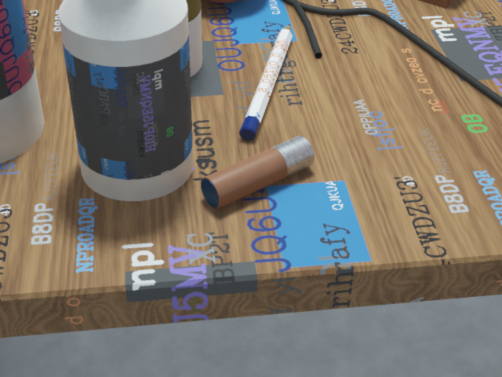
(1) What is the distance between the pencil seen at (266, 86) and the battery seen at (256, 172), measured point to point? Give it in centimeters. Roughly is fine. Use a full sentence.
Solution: The pencil seen at (266, 86) and the battery seen at (256, 172) sit about 10 centimetres from each other.
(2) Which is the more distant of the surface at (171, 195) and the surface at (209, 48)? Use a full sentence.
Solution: Comparing the surface at (171, 195) with the surface at (209, 48), the object at greater depth is the surface at (209, 48).
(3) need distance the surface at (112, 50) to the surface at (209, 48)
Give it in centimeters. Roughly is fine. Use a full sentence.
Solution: The segment joining the surface at (112, 50) and the surface at (209, 48) has a length of 19 centimetres.
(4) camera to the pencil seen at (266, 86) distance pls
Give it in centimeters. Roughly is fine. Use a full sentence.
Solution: By my estimate, the pencil seen at (266, 86) is 53 centimetres from the camera.
